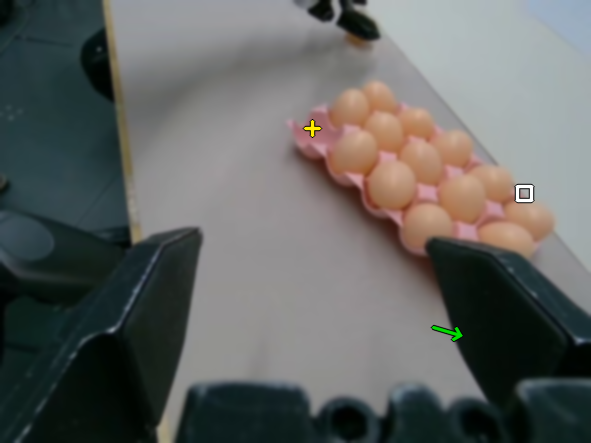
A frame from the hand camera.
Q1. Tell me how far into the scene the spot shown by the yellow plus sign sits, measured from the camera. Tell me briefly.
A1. That's 36.1 centimeters.

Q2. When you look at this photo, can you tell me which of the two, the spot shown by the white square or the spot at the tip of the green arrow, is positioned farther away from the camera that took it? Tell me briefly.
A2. The spot shown by the white square is more distant.

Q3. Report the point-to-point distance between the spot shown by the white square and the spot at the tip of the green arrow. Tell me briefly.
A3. Just about 36.7 centimeters.

